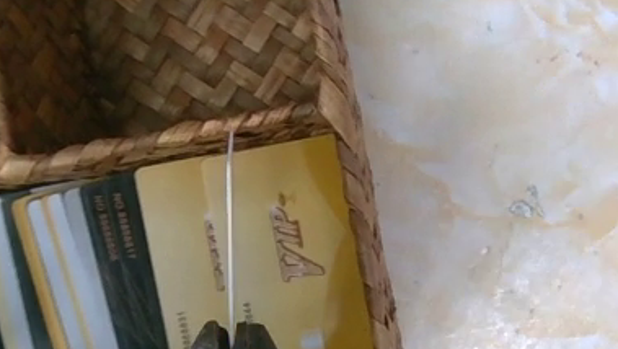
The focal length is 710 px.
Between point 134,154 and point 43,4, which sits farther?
point 43,4

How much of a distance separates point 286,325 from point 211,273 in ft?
0.115

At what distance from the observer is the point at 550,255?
259 mm

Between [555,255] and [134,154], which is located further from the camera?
[555,255]

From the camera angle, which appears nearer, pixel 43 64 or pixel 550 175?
pixel 43 64

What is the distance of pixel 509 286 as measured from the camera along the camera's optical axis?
26.1cm

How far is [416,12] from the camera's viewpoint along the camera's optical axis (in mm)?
260

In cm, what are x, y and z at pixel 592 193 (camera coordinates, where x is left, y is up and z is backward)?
(-10.0, -0.7, -25.7)

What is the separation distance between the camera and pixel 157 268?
0.852ft

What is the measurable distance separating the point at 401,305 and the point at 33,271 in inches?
5.54

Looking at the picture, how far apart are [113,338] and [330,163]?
105 millimetres

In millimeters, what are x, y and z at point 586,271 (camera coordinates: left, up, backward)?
(-99, -35, -258)

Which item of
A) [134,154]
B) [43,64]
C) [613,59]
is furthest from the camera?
[613,59]

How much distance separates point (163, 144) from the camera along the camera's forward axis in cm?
19.2

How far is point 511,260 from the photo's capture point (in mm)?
260

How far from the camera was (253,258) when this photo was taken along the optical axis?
26.7 cm

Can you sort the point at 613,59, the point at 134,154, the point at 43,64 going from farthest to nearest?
the point at 613,59, the point at 43,64, the point at 134,154

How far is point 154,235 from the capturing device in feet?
0.851

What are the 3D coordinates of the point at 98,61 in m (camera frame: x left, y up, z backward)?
(0.081, 0.043, -0.271)

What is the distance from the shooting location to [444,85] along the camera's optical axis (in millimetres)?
260

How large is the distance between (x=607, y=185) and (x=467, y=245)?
0.171 ft

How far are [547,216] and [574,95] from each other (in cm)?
4.3

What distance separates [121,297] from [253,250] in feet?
0.174
